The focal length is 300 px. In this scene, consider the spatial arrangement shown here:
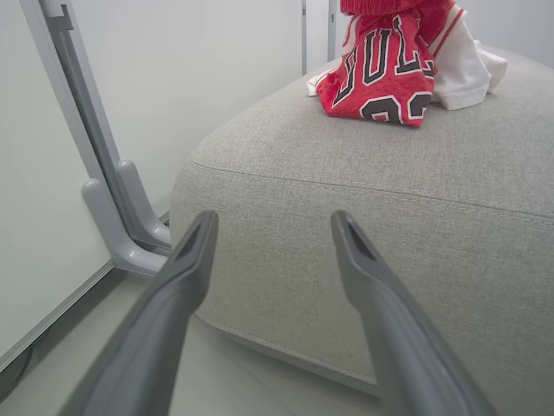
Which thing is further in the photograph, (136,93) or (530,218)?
(136,93)

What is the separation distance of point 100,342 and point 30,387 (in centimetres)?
11.1

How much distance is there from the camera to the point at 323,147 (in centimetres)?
28.3

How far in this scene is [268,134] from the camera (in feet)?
1.05

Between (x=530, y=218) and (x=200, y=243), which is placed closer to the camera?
(x=200, y=243)

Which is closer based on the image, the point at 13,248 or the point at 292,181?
the point at 292,181

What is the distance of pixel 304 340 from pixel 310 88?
31.6 centimetres

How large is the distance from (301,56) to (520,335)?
4.515ft

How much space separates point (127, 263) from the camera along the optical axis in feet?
1.91

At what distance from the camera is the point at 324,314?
29.2 cm

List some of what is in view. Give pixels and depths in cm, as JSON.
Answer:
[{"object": "seat", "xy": [440, 172], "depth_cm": 23.3}, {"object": "red lettered jersey", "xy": [380, 68], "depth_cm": 27.8}]

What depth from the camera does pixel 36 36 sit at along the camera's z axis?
0.40 metres

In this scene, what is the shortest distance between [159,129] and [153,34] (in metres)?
0.19

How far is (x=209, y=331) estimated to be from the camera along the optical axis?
0.53 metres

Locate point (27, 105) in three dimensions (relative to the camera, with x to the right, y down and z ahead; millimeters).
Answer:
(-350, -144, 403)

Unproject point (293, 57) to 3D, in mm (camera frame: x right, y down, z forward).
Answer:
(74, -653, 1256)

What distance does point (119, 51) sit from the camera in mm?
517

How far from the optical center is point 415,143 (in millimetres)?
260
